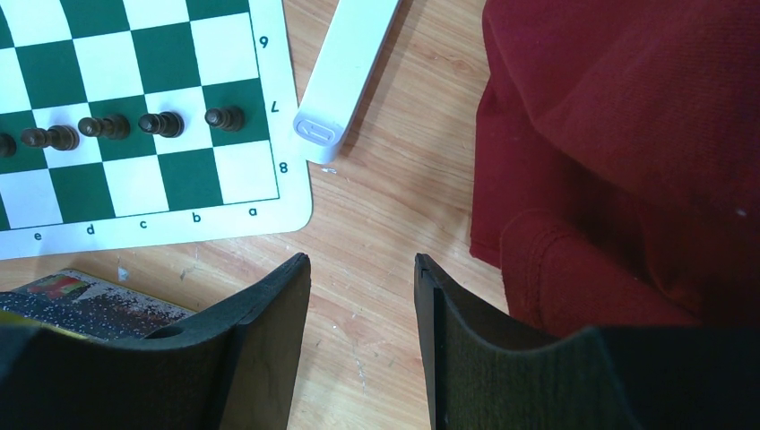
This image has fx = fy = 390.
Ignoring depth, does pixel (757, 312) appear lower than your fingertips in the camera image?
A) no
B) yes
B)
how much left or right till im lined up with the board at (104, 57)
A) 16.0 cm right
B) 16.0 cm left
B)
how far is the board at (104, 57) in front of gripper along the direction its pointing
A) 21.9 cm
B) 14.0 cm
B)
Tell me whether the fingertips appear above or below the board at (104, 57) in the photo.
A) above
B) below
B)
